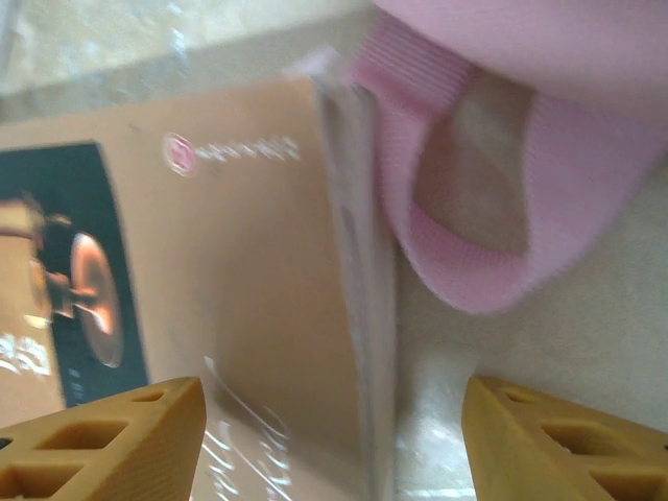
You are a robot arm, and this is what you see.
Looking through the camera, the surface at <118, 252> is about eleven centimetres away.
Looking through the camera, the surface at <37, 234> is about twelve centimetres away.
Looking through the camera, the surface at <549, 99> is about seven centimetres away.
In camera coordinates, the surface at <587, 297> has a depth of eight centimetres.
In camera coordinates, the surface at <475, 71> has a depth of eight centimetres.
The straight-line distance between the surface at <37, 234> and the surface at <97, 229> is three centimetres.
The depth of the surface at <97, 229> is eleven centimetres.
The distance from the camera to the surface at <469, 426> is nine centimetres.
